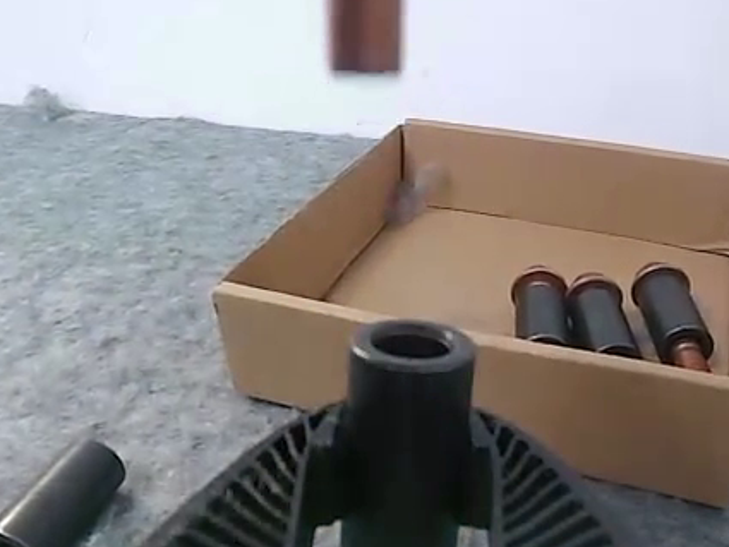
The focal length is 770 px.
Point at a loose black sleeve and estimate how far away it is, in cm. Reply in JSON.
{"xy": [55, 508], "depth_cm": 20.0}
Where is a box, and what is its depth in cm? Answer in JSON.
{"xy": [577, 412], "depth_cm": 21.3}
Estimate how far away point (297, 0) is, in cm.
42.8
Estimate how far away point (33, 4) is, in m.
0.475
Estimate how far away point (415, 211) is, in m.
0.347
